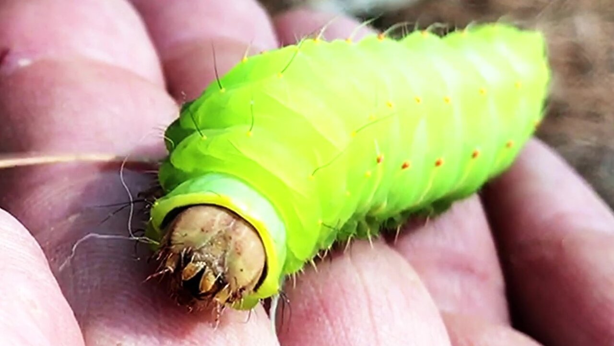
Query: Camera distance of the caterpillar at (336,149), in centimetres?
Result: Approximately 10.6 centimetres.
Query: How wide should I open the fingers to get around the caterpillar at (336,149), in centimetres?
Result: Around 1.6 centimetres, I'd say.
